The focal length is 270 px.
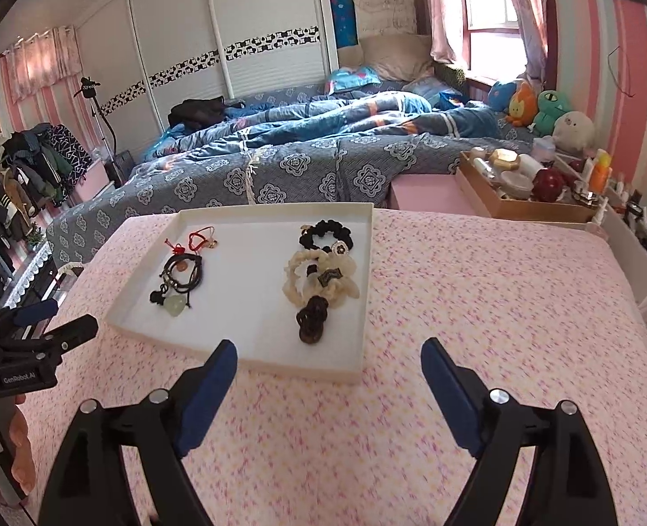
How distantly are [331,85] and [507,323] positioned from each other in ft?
7.153

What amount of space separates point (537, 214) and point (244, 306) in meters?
0.545

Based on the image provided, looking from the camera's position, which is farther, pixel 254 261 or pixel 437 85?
pixel 437 85

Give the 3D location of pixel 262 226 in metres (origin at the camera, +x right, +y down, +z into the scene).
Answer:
(-0.094, -0.056, 0.411)

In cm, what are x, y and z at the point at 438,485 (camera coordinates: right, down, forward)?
(9.1, 17.8, 14.9)

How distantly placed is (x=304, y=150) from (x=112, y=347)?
653 mm

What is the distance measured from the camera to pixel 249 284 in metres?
0.330

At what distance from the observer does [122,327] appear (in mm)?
261

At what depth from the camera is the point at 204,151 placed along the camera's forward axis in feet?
4.254

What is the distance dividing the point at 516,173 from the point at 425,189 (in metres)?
0.227

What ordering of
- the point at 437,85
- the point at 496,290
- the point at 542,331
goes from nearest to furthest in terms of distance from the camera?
the point at 542,331, the point at 496,290, the point at 437,85

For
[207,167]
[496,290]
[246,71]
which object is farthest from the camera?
[246,71]

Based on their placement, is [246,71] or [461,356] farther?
[246,71]

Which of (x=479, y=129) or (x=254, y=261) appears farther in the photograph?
(x=479, y=129)

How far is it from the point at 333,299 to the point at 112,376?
0.302 metres

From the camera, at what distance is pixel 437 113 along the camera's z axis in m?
0.780

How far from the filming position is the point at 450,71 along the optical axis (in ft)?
4.587

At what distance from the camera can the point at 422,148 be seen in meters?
0.634

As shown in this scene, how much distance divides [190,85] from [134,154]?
119.0cm

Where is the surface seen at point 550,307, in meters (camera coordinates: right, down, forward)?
(0.275, 0.053, 0.243)

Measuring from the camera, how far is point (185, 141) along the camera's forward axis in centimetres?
149.1

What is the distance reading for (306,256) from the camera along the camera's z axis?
0.302m

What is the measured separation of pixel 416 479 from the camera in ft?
0.517
